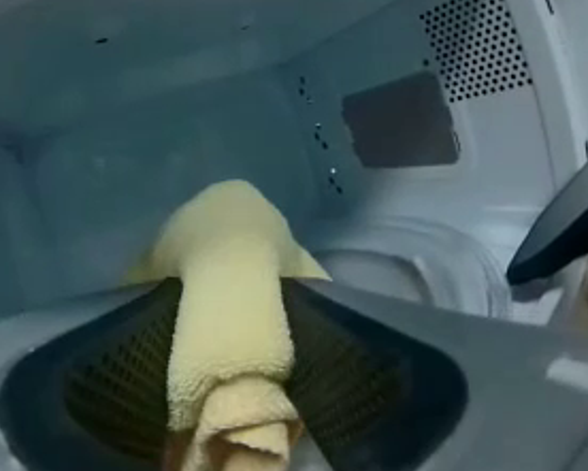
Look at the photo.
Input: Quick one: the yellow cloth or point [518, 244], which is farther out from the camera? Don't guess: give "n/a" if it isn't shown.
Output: Point [518, 244].
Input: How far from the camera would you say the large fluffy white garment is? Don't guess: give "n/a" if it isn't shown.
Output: n/a
